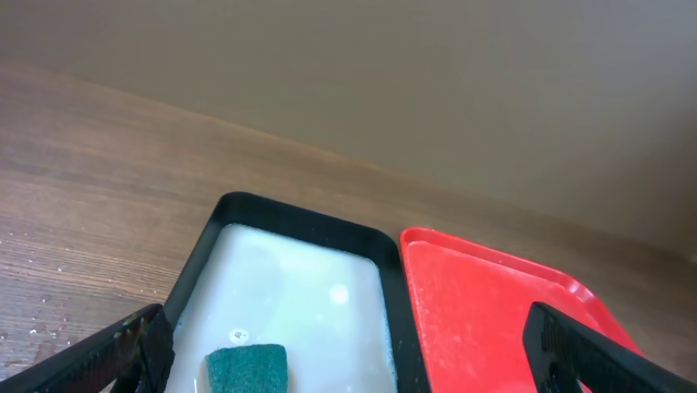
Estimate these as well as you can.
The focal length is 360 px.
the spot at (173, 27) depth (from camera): 494 millimeters
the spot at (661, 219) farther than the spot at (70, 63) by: 274 millimeters
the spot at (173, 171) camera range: 408 millimeters
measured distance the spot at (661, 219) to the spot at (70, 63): 1157 millimeters
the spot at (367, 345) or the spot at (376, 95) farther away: the spot at (376, 95)
